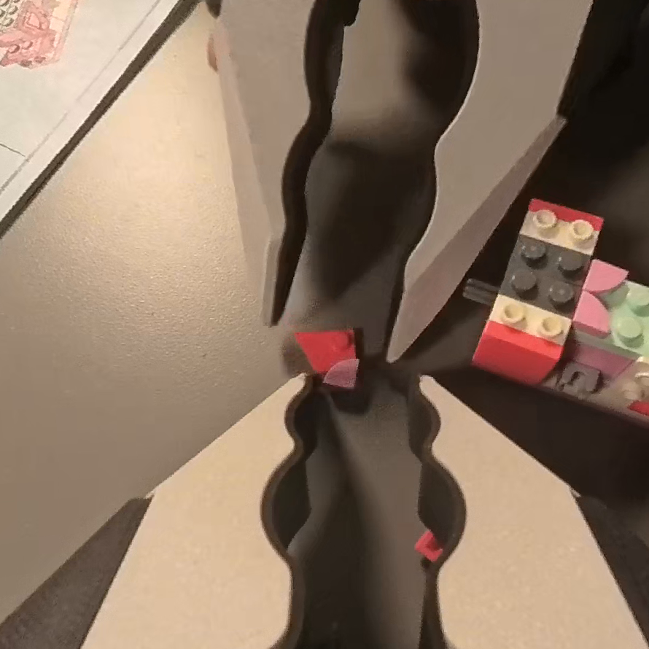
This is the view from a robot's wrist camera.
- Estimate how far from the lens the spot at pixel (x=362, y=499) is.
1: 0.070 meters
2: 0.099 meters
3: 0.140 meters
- 3: 0.140 meters
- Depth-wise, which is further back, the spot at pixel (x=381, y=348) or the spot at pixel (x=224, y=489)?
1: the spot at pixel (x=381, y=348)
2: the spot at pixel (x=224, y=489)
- 1: the spot at pixel (x=381, y=348)
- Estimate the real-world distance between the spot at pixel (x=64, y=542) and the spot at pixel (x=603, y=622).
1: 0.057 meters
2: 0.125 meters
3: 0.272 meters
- 2: 0.125 meters
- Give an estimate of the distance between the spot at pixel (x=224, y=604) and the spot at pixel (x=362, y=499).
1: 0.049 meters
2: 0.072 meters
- 2: 0.072 meters
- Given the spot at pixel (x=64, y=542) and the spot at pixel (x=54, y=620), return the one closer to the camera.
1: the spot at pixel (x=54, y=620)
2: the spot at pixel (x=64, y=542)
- 1: the spot at pixel (x=54, y=620)
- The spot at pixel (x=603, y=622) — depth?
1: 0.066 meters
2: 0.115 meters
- 1: 0.066 meters
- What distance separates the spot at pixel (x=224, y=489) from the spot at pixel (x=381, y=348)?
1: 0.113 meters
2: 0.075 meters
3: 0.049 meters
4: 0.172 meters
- 2: 0.075 meters
